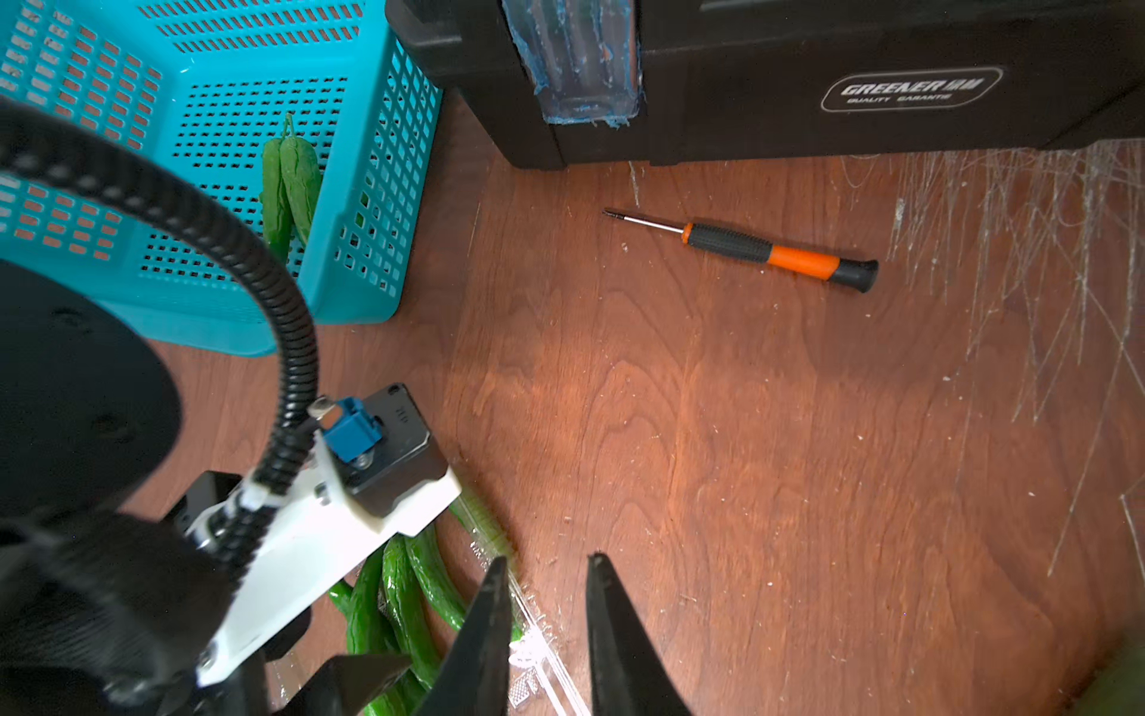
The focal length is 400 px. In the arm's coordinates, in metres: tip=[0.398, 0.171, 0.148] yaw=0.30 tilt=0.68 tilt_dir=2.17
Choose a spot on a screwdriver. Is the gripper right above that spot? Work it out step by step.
Screwdriver: at (767, 252)
Going straight down, the gripper lands at: (616, 498)
Gap right in the image ~ 0.084 m
Gap up in the image ~ 0.123 m
Image right, in the arm's axes = (cos(yaw), sin(yaw)) = (cos(0.30), sin(0.30)) = (0.955, 0.296)
Image up, in the arm's axes = (-sin(yaw), cos(yaw)) = (-0.296, 0.955)
Move = gap right * image right + gap up * image up = 0.084 * (0.955, 0.296) + 0.123 * (-0.296, 0.955) = (0.044, 0.142) m
New position = tip + move = (0.398, 0.171) + (0.044, 0.142) = (0.442, 0.313) m
Length of the move = sqrt(0.044**2 + 0.142**2) = 0.149 m
Lined up (within 0.02 m)? 0.149 >= 0.02, so no
